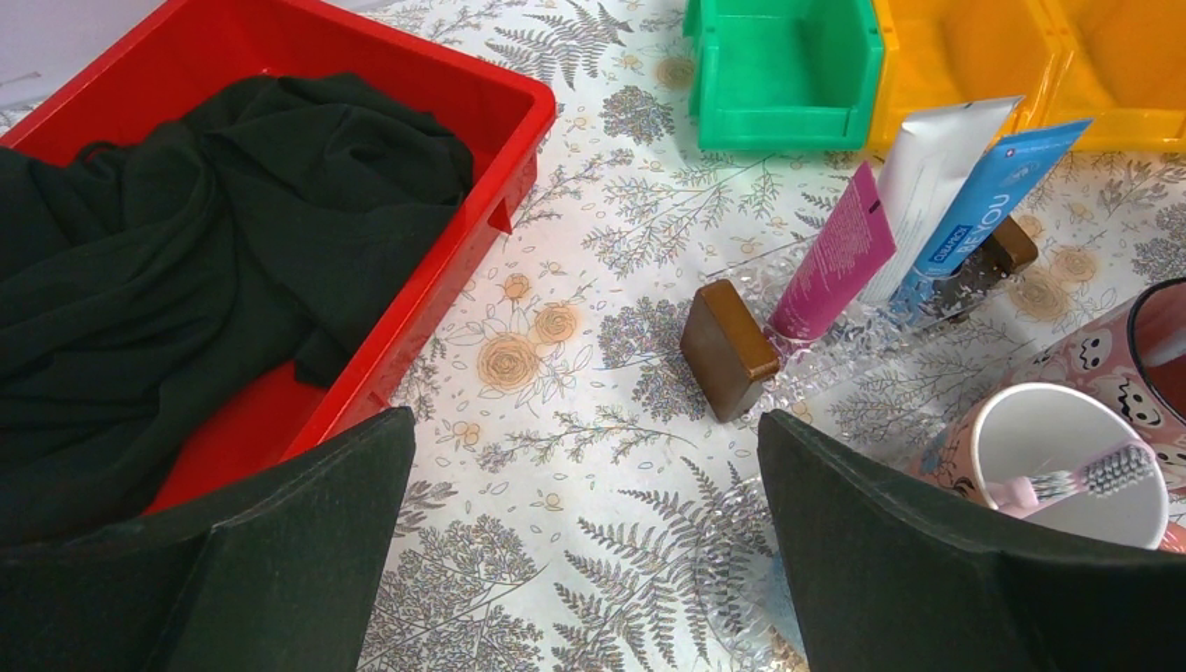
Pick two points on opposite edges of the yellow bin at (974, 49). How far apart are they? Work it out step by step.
Physical size ≈ 12.0 cm
Edges: (881, 74), (1060, 74)
Size in the image = 1060 - 881 = 179 px
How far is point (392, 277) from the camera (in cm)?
32.3
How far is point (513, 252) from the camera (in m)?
0.422
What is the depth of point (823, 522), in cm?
10.8
